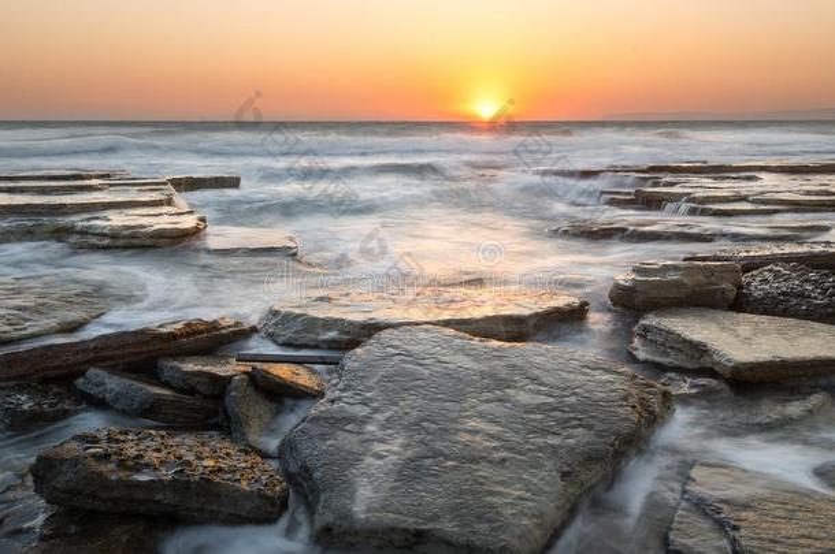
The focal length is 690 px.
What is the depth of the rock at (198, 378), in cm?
236.1
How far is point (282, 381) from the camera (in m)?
2.357
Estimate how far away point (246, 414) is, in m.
2.221
